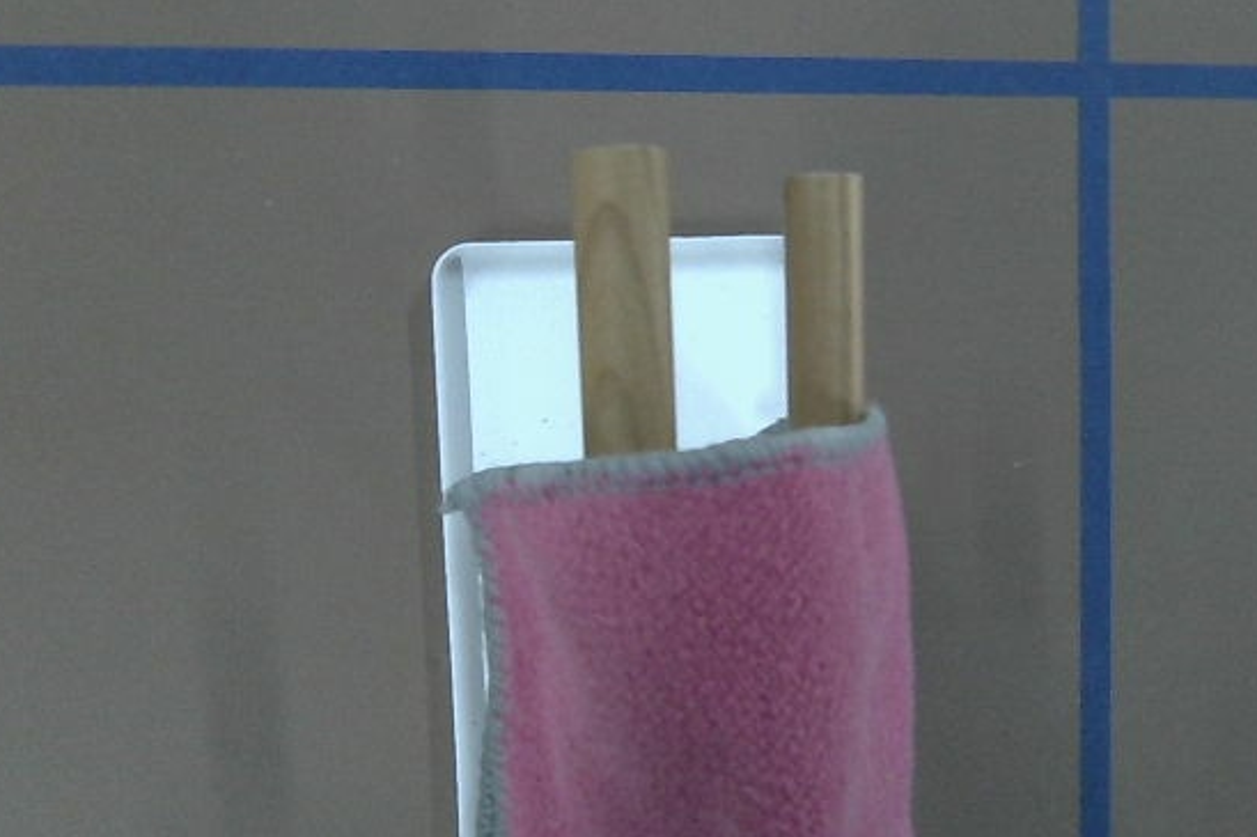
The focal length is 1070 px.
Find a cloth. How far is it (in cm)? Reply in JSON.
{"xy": [698, 608], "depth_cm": 15.8}
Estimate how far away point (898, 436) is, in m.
0.32
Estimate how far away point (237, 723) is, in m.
0.29
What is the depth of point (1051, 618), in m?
0.33
